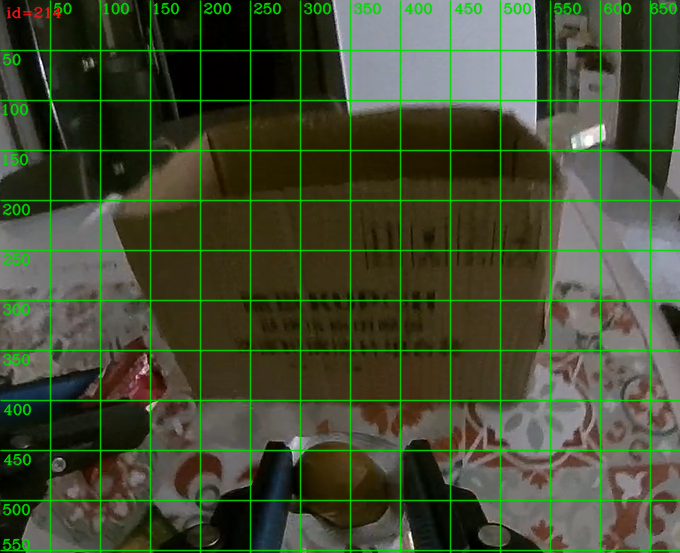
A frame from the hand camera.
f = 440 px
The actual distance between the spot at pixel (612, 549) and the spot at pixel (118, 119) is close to 78.9 inches.
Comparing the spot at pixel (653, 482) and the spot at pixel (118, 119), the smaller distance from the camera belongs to the spot at pixel (653, 482).
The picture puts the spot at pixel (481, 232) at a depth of 7.4 inches.
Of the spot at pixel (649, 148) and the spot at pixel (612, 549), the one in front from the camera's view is the spot at pixel (612, 549).
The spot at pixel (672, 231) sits 71.2 inches from the camera.
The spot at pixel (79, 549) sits 7.9 inches from the camera.
